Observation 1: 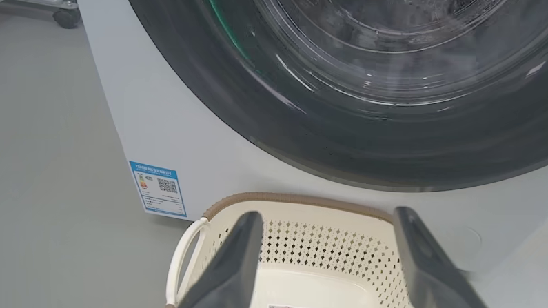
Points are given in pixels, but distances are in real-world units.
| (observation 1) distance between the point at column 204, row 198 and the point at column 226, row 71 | 211 millimeters. |
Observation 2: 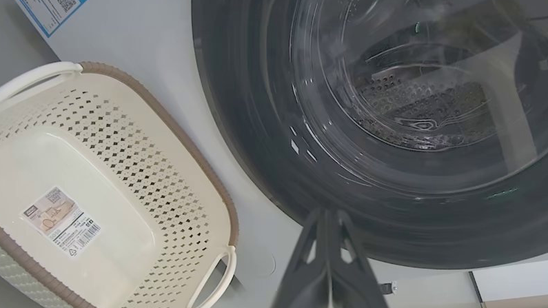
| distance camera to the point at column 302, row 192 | 444 millimeters. |
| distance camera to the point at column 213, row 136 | 498 millimeters. |
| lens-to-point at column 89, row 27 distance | 440 millimeters. |
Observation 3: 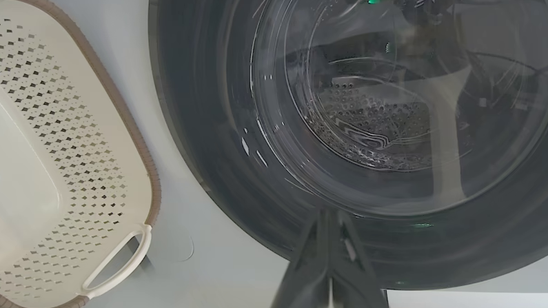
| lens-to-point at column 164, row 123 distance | 474 millimeters. |
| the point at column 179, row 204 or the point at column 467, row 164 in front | The point at column 467, row 164. |
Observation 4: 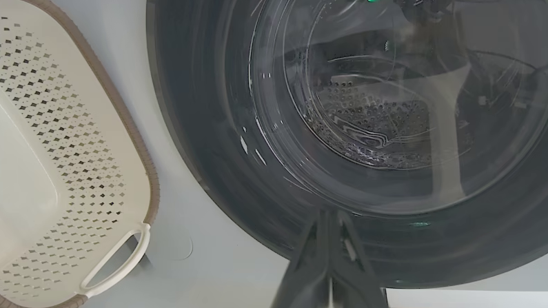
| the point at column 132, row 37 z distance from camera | 424 millimeters. |
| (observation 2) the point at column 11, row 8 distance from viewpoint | 449 millimeters. |
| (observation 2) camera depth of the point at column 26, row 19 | 461 millimeters. |
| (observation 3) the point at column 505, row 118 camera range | 350 millimeters. |
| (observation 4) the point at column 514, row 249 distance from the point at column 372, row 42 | 285 millimeters. |
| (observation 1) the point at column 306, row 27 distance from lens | 367 millimeters. |
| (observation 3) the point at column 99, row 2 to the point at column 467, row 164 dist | 459 millimeters. |
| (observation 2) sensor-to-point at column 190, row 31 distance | 431 millimeters. |
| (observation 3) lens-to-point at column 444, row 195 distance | 393 millimeters. |
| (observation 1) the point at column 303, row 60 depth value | 375 millimeters. |
